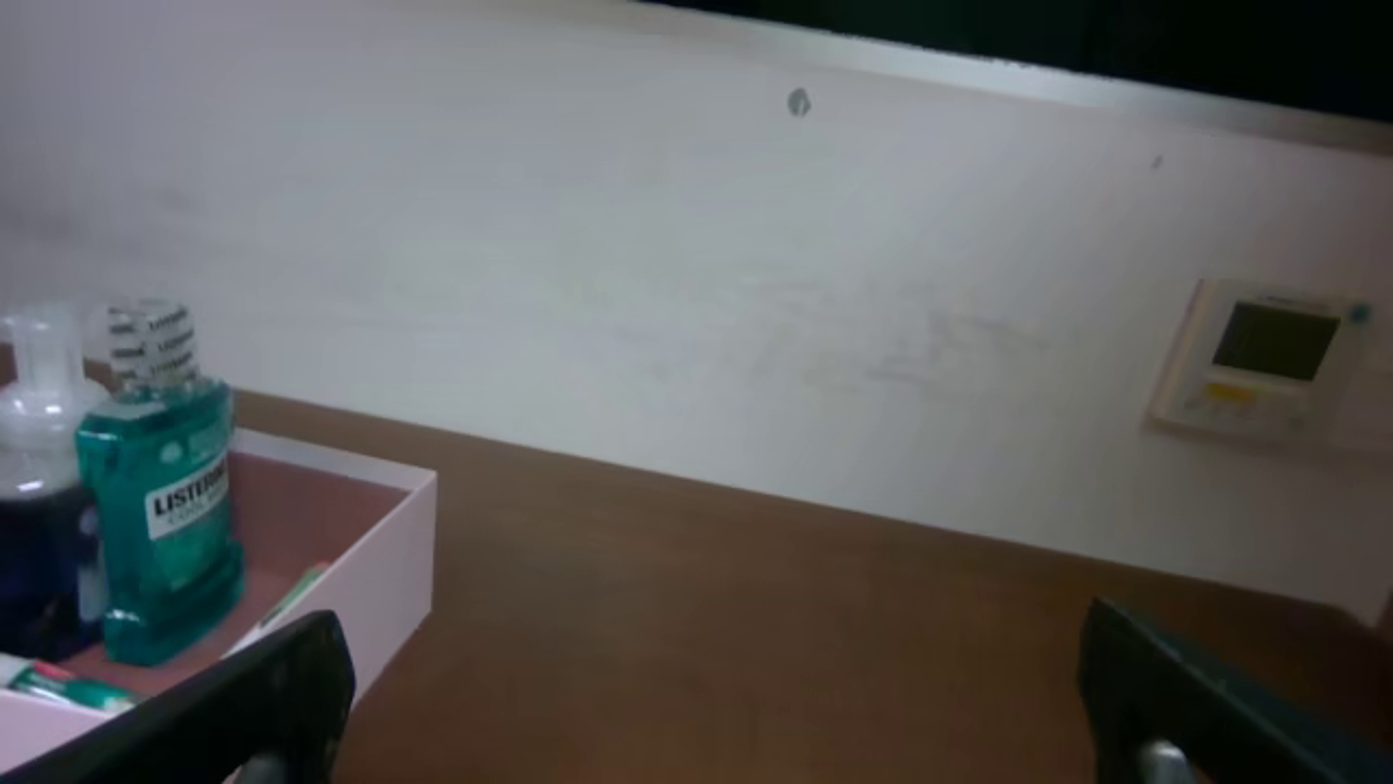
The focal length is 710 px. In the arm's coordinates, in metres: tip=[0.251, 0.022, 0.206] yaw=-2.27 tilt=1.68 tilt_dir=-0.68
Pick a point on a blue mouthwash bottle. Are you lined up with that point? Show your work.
Blue mouthwash bottle: pixel (157, 434)
Going straight down, the gripper lands: below the picture
Error right in the picture ≈ -0.231 m
Error up in the picture ≈ 0.215 m
Picture right, in the arm's axes = (cos(yaw), sin(yaw)) = (cos(-2.27), sin(-2.27)) = (-0.644, -0.765)
Picture up, in the arm's axes = (-sin(yaw), cos(yaw)) = (0.765, -0.644)
Move = error right * picture right + error up * picture up = -0.231 * (-0.644, -0.765) + 0.215 * (0.765, -0.644) = (0.313, 0.038) m
New position = tip + move = (0.251, 0.022) + (0.313, 0.038) = (0.564, 0.060) m
Length of the move = sqrt(0.313^2 + 0.038^2) = 0.315 m
Lined up (within 0.02 m)? 0.315 >= 0.02, so no
